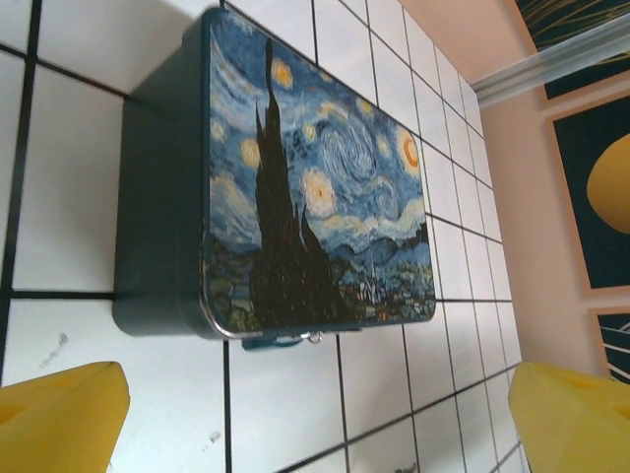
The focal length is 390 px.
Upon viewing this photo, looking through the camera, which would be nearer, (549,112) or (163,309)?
(163,309)

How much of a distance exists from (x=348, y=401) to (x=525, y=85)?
0.717 metres

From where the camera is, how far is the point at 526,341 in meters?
0.674

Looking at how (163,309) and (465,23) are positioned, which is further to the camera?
(465,23)

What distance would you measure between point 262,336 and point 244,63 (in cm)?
10.7

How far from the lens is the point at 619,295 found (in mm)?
610

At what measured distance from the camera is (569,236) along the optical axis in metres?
0.662

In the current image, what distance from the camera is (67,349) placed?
15.4 cm

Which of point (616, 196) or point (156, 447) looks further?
point (616, 196)

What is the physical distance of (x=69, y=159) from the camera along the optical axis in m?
0.169

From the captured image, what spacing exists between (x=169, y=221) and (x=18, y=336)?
0.071m

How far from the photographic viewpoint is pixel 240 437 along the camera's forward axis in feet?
0.679

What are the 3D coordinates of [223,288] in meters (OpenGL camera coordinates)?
(-0.029, -0.016, -0.128)

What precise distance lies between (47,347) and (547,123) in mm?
815

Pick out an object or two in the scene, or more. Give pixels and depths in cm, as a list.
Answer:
- painted box (315, 197): 17.4 cm

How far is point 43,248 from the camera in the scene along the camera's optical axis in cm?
15.5

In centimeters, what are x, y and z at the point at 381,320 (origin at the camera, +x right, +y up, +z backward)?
(3.4, -4.1, -19.6)

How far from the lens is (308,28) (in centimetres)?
33.7
